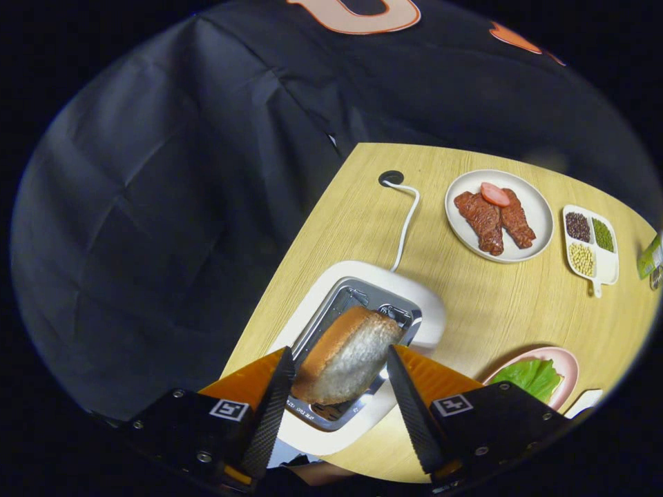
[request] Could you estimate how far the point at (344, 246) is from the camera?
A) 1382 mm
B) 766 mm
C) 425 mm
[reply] C
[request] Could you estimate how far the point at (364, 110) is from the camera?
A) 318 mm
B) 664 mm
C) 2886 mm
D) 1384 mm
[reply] B
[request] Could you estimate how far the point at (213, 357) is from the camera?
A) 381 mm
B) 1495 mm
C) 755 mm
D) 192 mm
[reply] C
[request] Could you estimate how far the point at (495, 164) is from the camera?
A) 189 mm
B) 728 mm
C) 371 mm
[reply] C
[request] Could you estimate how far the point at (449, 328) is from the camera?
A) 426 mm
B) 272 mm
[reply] B
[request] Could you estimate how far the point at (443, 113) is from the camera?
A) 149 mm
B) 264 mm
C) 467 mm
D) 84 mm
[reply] C
